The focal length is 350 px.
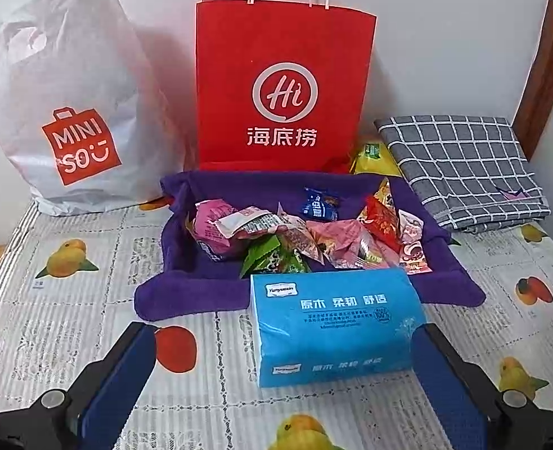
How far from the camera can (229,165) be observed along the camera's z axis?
0.487m

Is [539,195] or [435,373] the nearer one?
[435,373]

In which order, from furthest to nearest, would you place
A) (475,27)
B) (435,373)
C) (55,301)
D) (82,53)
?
1. (475,27)
2. (55,301)
3. (82,53)
4. (435,373)

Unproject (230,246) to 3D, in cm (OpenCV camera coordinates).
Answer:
(-4.7, 2.2, 35.0)

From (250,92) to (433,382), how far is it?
40.2 cm

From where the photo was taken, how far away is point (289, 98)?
16.91 inches

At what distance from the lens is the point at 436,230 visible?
0.419m

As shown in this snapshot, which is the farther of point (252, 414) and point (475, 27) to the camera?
point (475, 27)

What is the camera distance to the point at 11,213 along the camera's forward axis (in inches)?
22.43

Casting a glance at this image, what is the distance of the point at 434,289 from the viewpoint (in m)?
0.360

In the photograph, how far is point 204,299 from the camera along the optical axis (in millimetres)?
332

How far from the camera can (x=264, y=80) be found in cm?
40.9

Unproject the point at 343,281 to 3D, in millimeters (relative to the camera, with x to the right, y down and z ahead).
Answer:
(61, 52, 311)

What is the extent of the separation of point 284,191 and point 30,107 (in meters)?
0.370

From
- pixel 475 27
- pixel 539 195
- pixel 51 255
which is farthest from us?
pixel 539 195

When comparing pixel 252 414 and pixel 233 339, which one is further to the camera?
pixel 233 339

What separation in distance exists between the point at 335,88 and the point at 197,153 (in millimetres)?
243

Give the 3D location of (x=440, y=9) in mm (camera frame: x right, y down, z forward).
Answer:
(282, -376, 464)

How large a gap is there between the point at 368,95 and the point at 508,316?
0.420m

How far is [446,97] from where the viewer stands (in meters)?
0.581

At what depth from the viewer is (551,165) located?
58.5cm

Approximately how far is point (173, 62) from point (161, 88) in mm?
46

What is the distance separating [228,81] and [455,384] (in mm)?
411
